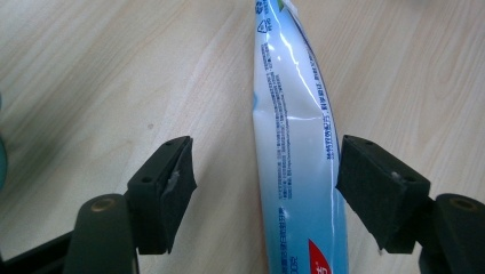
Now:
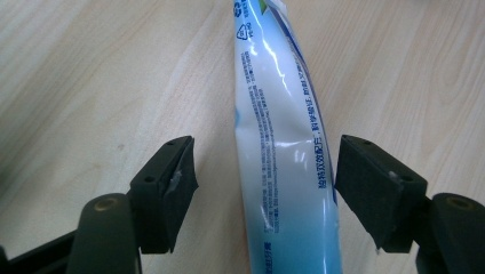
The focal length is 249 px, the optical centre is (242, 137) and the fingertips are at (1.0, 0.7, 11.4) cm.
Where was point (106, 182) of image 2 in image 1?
[137, 156]
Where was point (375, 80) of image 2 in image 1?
[376, 76]
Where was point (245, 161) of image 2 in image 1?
[261, 140]
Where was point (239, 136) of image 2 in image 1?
[256, 117]
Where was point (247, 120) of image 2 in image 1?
[264, 102]
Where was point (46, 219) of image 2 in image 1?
[84, 187]
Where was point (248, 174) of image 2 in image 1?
[264, 151]
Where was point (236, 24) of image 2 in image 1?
[256, 20]
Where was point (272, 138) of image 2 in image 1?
[286, 118]
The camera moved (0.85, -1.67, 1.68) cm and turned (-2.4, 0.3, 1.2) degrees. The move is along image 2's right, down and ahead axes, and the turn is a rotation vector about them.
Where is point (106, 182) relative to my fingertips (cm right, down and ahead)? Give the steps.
Same point in image 1: (137, 156)
Lens distortion: small
With the camera's turn undone = (137, 156) rotated by (2.4, -0.3, -1.2) degrees = (136, 148)
Shift in y = 148 − 182 = -34 px
Pixels from centre = 148 − 137 = 11 px
Depth = (focal length × move down − pixels from centre × move ahead) / shift = (249 × (-1.67) − 11 × 1.68) / (-34) = (-415.83 − 18.48) / (-34) = -434.31 / (-34) = 12.8 cm
Right of the camera = (x − centre x) × depth / focal length = (106 − 242) × 12.8 / 249 = -7.0 cm
Down from the camera = (y − centre y) × depth / focal length = (182 − 137) × 12.8 / 249 = 2.3 cm
Offset = (right, down, depth) − fingertips = (-7.0, 2.3, 12.8) − (1.0, 0.7, 11.4) = (-8.0, 1.6, 1.4) cm
Would closing now pinch that exact spot? no
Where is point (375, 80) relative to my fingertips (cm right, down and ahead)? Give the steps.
Same point in image 1: (376, 76)
Lens distortion: small
With the camera's turn undone = (376, 76) rotated by (2.4, -0.3, -1.2) degrees = (374, 62)
Shift in y = 62 − 80 = -18 px
Pixels from centre = 62 − 137 = -75 px
Depth = (focal length × move down − pixels from centre × move ahead) / shift = (249 × (-1.67) − (-75) × 1.68) / (-18) = (-415.83 − (-126)) / (-18) = -289.83 / (-18) = 16.1 cm
Right of the camera = (x − centre x) × depth / focal length = (375 − 242) × 16.1 / 249 = 8.6 cm
Down from the camera = (y − centre y) × depth / focal length = (80 − 137) × 16.1 / 249 = -3.7 cm
Offset = (right, down, depth) − fingertips = (8.6, -3.7, 16.1) − (1.0, 0.7, 11.4) = (7.6, -4.4, 4.7) cm
Would closing now pinch that exact spot? no
